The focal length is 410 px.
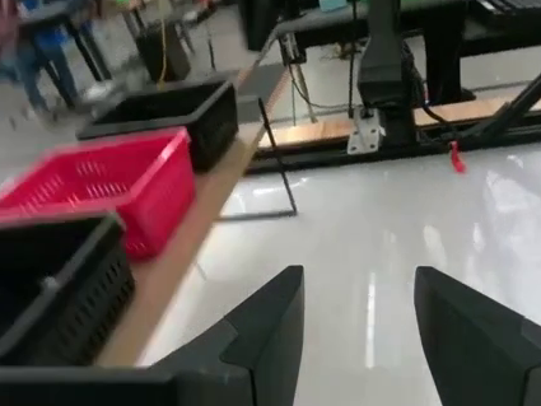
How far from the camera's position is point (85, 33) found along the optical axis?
3.762 meters

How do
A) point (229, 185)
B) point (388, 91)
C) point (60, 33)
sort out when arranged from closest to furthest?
point (229, 185)
point (388, 91)
point (60, 33)

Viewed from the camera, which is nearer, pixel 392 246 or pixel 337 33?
pixel 392 246

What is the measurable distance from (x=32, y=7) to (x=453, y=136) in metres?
3.978

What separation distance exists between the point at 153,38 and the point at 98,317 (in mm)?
3855

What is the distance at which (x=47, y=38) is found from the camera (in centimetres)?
370.7

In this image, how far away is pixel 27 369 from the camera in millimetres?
38

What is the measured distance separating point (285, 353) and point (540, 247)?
1.481 ft

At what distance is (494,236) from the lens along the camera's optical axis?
453 millimetres

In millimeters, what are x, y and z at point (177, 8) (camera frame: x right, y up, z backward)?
(-895, 1909, -4209)

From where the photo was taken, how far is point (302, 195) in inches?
25.06

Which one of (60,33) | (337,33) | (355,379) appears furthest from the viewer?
(60,33)

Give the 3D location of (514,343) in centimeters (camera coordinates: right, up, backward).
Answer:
(3.9, -2.2, -6.0)

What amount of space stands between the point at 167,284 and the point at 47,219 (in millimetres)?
94

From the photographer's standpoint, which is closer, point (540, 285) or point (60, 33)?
point (540, 285)

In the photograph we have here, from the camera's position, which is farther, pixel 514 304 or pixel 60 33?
pixel 60 33

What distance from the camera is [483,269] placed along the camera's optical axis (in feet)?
1.378

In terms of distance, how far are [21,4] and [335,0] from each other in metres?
3.505

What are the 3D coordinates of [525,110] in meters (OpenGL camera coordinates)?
(0.365, 0.134, -0.551)

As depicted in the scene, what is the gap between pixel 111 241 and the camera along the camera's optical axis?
0.282 metres

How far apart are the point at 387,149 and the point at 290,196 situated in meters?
0.175

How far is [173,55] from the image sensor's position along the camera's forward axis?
3755 millimetres

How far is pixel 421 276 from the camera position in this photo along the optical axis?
9.6 centimetres
